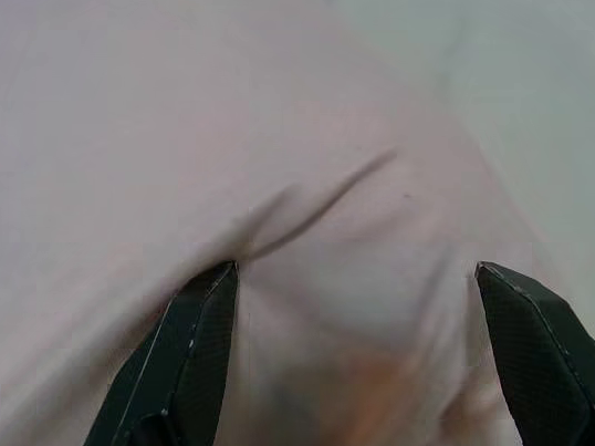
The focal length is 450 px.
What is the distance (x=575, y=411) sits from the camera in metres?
0.07

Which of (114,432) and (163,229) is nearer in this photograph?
(114,432)

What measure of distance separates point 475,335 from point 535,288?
2.6 centimetres

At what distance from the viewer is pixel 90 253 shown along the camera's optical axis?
0.10 m

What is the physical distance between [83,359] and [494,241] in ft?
0.35

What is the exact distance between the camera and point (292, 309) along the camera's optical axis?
4.29 inches

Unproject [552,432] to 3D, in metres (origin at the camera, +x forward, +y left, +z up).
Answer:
(0.076, -0.045, -0.037)

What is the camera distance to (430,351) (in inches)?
4.34

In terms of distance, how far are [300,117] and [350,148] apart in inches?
0.62

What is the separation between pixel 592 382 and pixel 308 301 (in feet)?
0.20

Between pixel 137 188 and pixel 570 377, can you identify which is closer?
pixel 570 377

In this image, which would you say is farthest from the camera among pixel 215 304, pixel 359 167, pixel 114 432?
pixel 359 167

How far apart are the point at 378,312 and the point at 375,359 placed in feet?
0.04

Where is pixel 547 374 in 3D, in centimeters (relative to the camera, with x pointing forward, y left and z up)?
(7.7, -4.5, -2.7)

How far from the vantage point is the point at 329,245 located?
0.11 metres

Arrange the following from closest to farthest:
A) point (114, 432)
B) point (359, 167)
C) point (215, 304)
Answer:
point (114, 432) < point (215, 304) < point (359, 167)

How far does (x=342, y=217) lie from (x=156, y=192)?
0.146 ft

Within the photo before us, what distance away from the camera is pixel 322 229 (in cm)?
11.0

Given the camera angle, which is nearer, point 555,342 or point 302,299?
point 555,342

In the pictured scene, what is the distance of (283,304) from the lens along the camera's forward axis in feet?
0.36

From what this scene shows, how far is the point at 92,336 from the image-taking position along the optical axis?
0.279 ft

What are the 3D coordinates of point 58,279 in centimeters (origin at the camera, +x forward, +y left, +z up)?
(9.3, 4.9, -1.1)

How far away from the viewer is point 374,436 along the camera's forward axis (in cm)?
11.4
